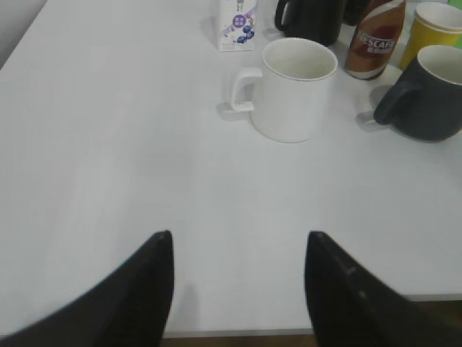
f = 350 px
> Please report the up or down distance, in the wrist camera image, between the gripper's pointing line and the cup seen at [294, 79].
1.0 inches up
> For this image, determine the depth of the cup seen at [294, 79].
roughly 14.0 inches
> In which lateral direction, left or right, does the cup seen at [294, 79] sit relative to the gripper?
right
